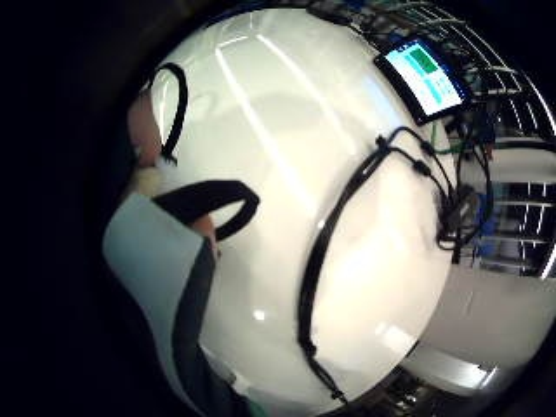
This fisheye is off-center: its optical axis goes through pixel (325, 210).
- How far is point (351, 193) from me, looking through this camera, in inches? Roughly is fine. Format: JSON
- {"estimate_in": 4}
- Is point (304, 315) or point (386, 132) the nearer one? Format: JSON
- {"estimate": "point (304, 315)"}
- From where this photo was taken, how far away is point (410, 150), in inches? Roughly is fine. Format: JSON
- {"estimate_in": 6}
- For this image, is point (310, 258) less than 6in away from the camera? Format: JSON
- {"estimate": true}
